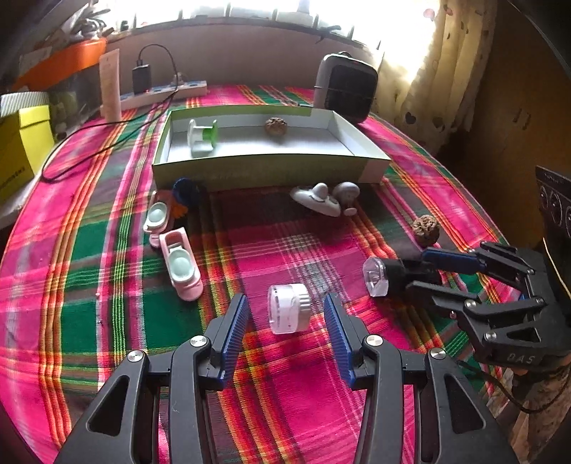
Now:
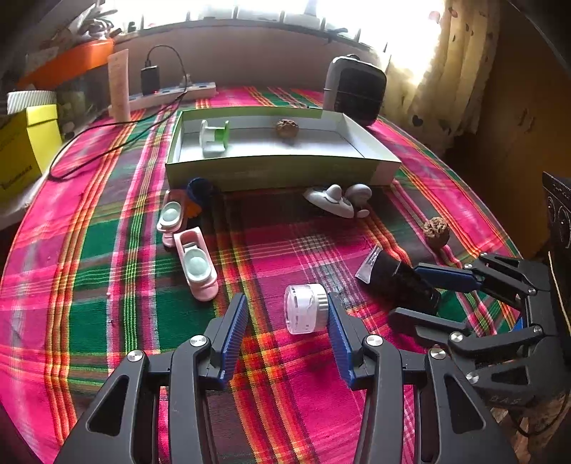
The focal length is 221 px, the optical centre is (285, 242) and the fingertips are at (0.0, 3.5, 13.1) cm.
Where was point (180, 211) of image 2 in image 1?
[166, 212]
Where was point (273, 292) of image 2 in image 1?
[257, 292]
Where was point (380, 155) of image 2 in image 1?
[370, 153]
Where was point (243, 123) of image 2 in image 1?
[232, 122]
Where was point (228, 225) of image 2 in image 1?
[214, 225]
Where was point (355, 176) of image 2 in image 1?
[344, 174]
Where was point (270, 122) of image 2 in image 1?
[259, 120]
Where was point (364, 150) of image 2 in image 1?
[355, 148]
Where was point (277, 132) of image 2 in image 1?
[266, 131]
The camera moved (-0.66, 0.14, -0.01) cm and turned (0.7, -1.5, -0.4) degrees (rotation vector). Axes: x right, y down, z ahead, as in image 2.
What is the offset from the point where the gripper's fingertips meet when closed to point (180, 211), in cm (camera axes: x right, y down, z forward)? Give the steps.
In image 1: (166, 212)
Lens distortion: too large to triangulate
Depth by eye ~ 13.8 cm
Right of the camera ~ -7.2 cm
Down from the camera ~ -2.1 cm
From the fingertips = (right, down, depth) - fingertips = (-7.2, -2.1, 13.8) - (0.0, 3.5, 13.1) = (-7.2, -5.6, 0.7) cm
If I closed now, would that point be between the fingertips? no
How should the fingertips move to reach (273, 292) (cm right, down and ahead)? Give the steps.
In image 1: (257, 292)
Lens distortion: small
Corrected for the turn = (257, 292) rotated by (-0.7, 1.5, 0.4) degrees = (262, 295)
Shift in x = 262 - 273 = -11 px
Pixels from centre = 262 - 285 = -23 px
Depth = (focal length * move right - pixels from centre * move ahead) / shift = (221 * (-0.66) - (-23) * (-0.01)) / (-11) = (-145.86 - 0.23) / (-11) = -146.09 / (-11) = 13.3 cm
Right of the camera = (x - centre x) * depth / focal length = (273 - 285) * 13.3 / 221 = -0.7 cm
Down from the camera = (y - centre y) * depth / focal length = (292 - 242) * 13.3 / 221 = 3.0 cm
From the fingertips = (right, down, depth) - fingertips = (-0.7, 3.0, 13.3) - (0.0, 3.5, 13.1) = (-0.7, -0.5, 0.2) cm
If I closed now, would that point be between the fingertips? yes
